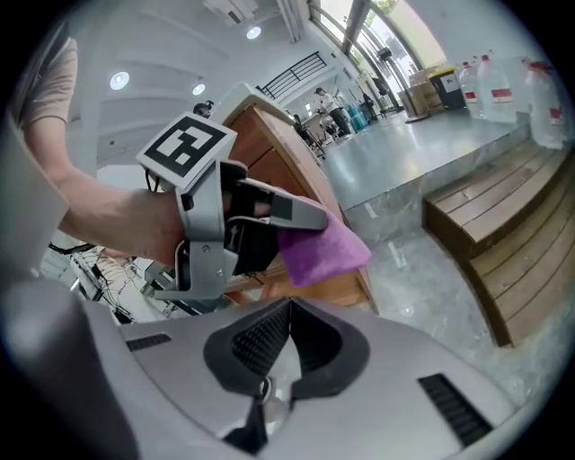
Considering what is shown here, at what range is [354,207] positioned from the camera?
629 mm

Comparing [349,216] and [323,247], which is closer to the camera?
[323,247]

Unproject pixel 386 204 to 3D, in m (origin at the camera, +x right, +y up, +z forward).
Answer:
(0.481, 0.143, 0.581)

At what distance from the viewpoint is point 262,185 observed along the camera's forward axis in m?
0.122

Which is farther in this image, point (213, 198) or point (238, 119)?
point (238, 119)

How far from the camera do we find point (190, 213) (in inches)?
3.82

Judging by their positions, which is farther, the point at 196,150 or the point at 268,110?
the point at 268,110

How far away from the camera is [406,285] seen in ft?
1.545

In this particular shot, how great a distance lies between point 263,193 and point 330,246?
0.095 metres

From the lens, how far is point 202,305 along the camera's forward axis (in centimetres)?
91.9

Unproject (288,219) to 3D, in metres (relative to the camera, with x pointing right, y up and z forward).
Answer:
(-0.001, 0.013, 0.133)

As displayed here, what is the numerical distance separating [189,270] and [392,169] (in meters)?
1.001

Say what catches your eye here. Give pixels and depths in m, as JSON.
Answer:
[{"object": "cloth", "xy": [323, 247], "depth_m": 0.155}]

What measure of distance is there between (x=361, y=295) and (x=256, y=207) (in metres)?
0.529

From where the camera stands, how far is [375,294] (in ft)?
1.791

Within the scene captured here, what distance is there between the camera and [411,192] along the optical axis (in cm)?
51.3

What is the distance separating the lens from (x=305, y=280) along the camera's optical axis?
0.507 ft
